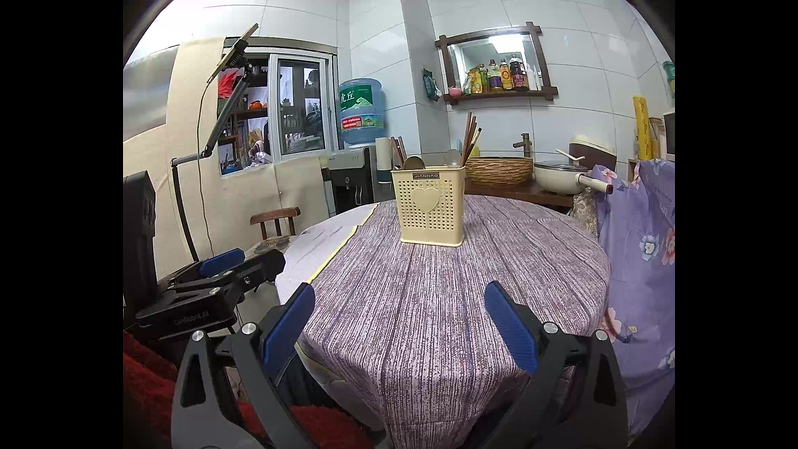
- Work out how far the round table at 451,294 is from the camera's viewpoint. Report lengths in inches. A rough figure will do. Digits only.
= 11
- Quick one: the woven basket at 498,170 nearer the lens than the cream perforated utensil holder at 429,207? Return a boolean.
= false
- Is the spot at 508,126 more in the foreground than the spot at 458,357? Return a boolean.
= false
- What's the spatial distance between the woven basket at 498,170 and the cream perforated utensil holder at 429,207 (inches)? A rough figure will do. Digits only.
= 25
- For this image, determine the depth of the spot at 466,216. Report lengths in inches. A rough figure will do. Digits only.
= 22
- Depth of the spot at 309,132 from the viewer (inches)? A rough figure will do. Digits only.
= 45
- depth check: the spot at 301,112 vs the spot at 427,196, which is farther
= spot at 301,112
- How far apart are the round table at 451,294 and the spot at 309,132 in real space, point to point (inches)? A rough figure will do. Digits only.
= 50
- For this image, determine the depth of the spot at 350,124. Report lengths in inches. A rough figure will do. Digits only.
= 41
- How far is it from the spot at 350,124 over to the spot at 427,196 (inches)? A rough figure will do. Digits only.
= 34
